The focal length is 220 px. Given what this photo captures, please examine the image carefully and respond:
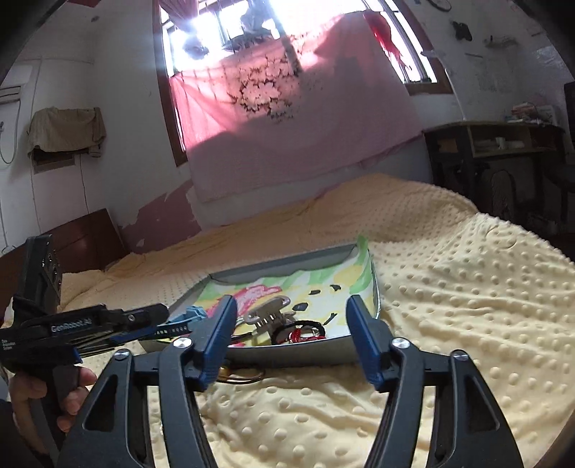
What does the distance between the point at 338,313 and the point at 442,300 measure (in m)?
0.125

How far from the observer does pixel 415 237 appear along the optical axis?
0.446 m

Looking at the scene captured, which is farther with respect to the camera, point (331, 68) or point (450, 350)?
point (331, 68)

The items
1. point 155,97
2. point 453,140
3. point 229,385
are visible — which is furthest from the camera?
point 155,97

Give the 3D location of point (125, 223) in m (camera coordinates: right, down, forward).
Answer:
(-1.347, -0.161, 1.459)

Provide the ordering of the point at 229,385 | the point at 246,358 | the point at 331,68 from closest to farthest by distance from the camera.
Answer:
the point at 229,385
the point at 246,358
the point at 331,68

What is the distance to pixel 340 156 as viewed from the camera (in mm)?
1045

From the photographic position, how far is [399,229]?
0.483 metres

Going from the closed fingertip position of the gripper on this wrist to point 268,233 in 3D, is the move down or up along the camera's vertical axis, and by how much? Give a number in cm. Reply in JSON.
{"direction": "up", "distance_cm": 7.9}

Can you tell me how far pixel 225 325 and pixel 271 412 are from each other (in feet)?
0.345

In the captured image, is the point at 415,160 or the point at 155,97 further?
the point at 155,97

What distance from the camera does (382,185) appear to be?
74.6cm

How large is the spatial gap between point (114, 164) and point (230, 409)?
1936mm

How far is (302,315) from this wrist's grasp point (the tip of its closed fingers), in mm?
156

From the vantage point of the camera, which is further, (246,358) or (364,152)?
(364,152)

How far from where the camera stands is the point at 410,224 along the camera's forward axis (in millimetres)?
477

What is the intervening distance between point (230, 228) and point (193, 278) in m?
0.678

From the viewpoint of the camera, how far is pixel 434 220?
0.442 metres

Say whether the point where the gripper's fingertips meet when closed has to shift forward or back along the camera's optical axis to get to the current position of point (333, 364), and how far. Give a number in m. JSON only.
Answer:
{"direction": "forward", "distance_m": 0.046}

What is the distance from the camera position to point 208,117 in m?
1.107

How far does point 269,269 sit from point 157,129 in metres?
1.385

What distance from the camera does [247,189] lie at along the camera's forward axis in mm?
1201

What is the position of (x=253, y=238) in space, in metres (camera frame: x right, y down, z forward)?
(-0.158, -0.018, 0.977)

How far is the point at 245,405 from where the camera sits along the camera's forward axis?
149 millimetres

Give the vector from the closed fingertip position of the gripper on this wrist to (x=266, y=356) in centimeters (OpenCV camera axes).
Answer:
(-2.3, 6.9, 5.8)

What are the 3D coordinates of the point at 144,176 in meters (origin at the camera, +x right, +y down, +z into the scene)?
(-1.038, -0.476, 1.292)

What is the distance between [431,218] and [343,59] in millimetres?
1017
